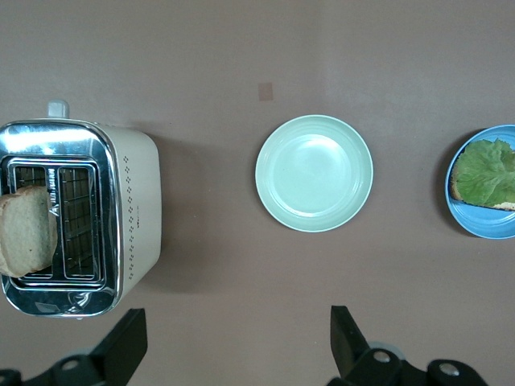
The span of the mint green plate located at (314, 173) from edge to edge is 8 in.
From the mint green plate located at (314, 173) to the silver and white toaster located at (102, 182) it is 13 in.
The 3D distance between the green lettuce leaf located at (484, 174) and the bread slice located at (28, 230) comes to 26 in.
